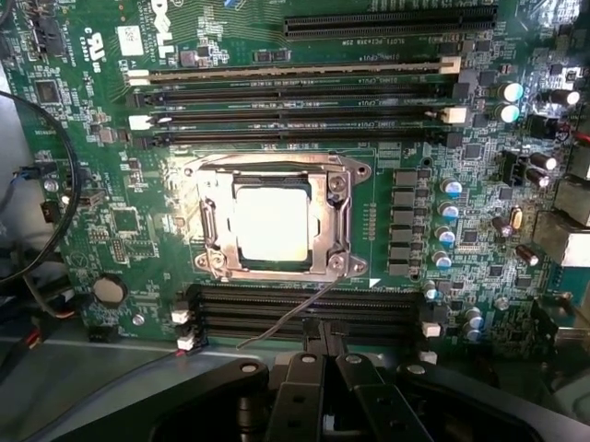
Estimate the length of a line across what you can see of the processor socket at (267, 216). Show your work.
Real size ~ 8.3 cm
Edge pixels: (201, 216), (350, 217)
Size in the image = sqrt((350 - 201)**2 + (217 - 216)**2) = 149 px
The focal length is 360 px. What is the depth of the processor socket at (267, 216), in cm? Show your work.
Distance from the camera = focal length * real size / size in the image = 360 * 8.3 / 149 = 20.1 cm
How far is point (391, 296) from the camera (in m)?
0.211
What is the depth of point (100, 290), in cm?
23.6
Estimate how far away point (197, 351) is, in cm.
23.7
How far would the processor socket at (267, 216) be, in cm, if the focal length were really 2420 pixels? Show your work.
Distance from the camera = focal length * real size / size in the image = 2420 * 8.3 / 149 = 134.8 cm
